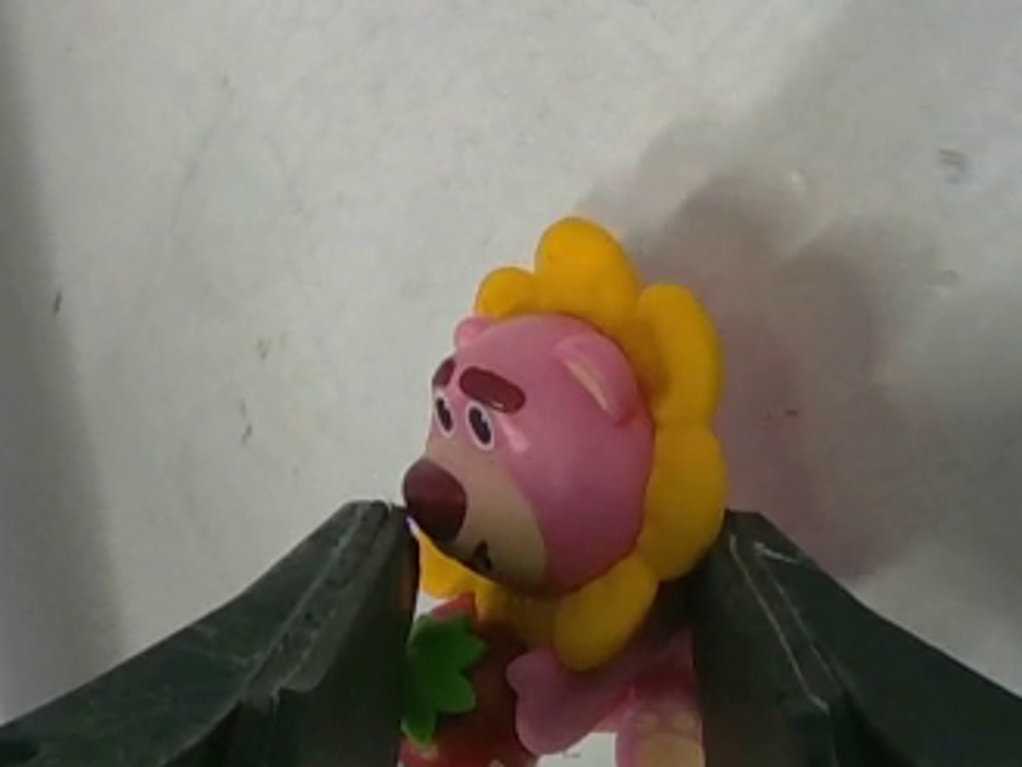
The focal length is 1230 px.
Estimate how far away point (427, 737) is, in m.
0.14
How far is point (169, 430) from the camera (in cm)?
32.7
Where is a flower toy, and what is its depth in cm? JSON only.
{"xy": [563, 492], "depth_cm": 13.4}
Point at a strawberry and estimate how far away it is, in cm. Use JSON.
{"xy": [461, 746], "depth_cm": 14.1}
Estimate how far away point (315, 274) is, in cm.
24.6
